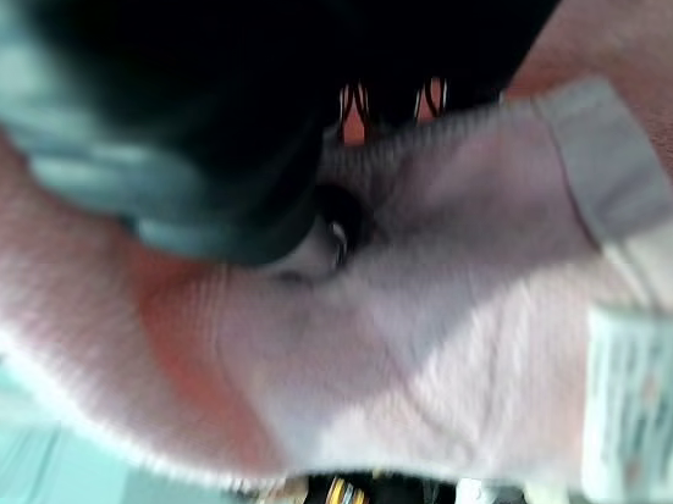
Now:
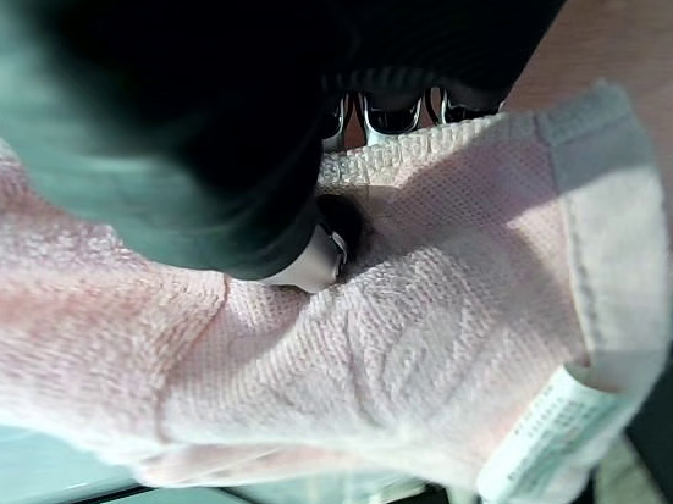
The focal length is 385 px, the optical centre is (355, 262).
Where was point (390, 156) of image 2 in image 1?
moved
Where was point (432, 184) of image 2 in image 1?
moved
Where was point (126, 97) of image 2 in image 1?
on the gripper
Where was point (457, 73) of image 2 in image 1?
on the gripper
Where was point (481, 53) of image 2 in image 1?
on the gripper
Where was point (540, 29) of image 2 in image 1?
on the gripper
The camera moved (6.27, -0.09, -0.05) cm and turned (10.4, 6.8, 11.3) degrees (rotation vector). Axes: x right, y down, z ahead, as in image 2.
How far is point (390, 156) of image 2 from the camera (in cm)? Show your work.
Match in image 1: it moved, so can't triangulate
Estimated depth ≈ 9.0 cm
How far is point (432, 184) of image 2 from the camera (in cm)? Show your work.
Match in image 1: it moved, so can't triangulate
Estimated depth ≈ 9.2 cm
